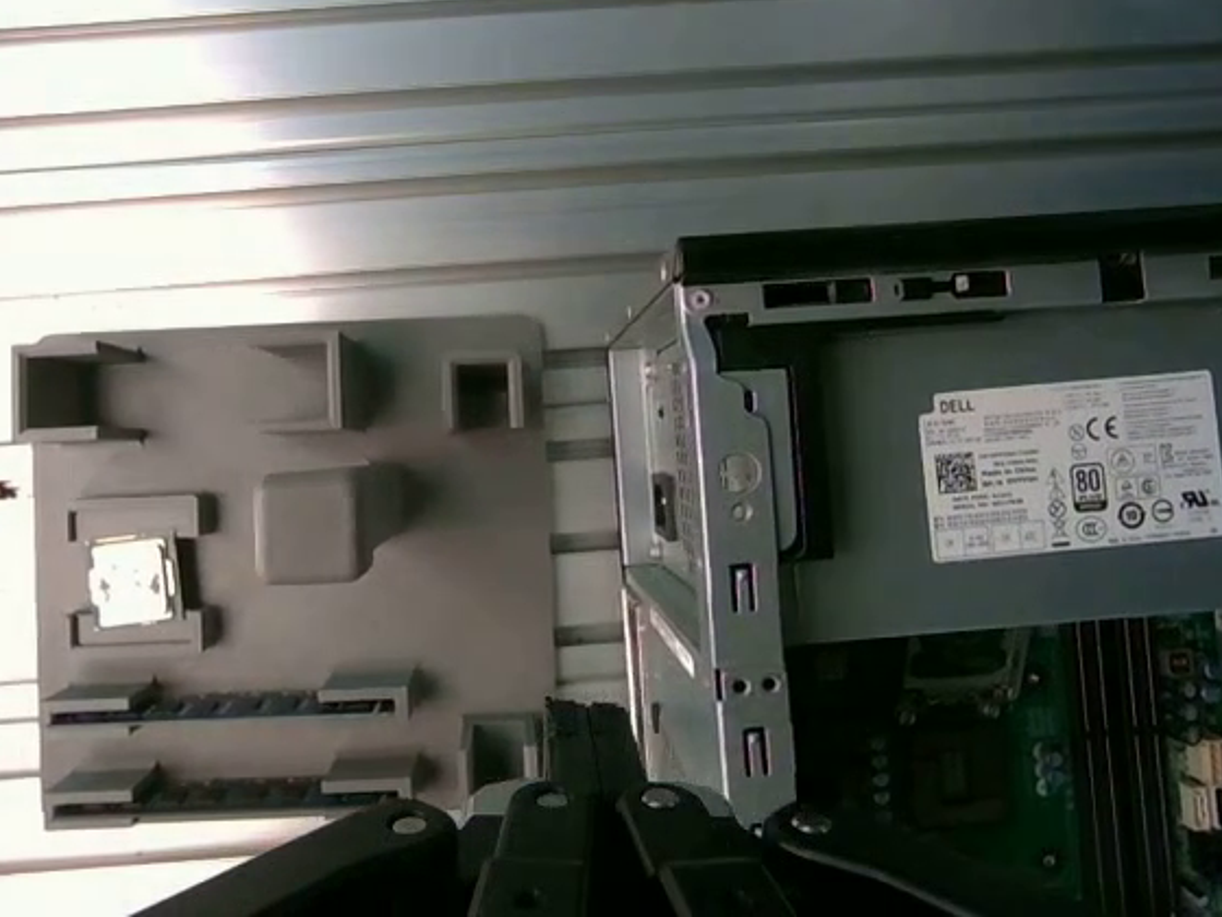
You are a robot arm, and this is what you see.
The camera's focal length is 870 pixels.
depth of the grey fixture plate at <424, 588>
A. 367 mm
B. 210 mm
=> A. 367 mm
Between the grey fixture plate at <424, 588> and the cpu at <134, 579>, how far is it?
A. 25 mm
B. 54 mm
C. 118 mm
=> C. 118 mm
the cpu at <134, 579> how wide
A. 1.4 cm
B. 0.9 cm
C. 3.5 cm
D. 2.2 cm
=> C. 3.5 cm
